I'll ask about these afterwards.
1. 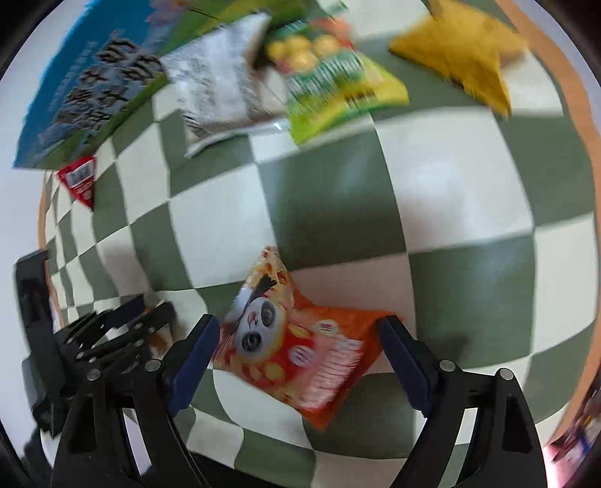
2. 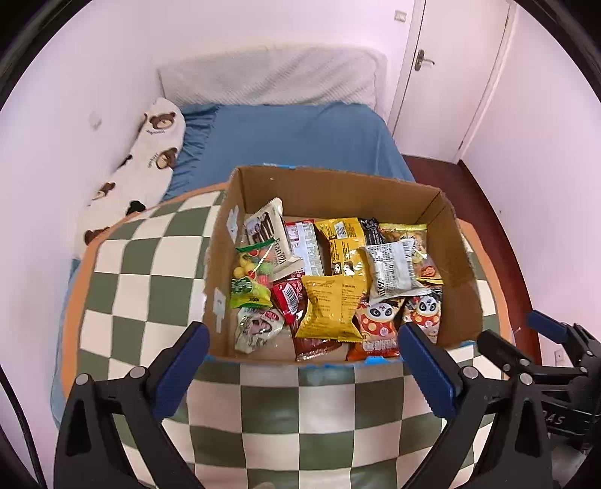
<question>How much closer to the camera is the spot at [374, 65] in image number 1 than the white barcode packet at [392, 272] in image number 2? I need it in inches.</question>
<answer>7.6 inches.</answer>
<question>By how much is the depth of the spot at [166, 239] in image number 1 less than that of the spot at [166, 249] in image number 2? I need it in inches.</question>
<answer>7.0 inches.</answer>
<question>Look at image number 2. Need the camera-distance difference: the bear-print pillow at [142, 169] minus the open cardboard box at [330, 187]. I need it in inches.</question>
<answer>21.2 inches.</answer>
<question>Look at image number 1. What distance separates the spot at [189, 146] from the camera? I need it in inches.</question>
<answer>5.3 inches.</answer>
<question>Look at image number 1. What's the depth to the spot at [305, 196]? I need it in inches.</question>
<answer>4.8 inches.</answer>
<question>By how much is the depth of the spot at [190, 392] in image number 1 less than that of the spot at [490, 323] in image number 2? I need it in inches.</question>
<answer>9.8 inches.</answer>
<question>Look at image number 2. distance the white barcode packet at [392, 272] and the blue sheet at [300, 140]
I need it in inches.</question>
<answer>39.5 inches.</answer>
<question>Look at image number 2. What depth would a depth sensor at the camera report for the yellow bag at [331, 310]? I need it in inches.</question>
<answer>10.6 inches.</answer>
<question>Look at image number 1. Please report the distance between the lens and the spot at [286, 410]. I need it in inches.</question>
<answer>5.9 inches.</answer>
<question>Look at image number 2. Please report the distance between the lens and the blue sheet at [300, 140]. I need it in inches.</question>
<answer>42.2 inches.</answer>
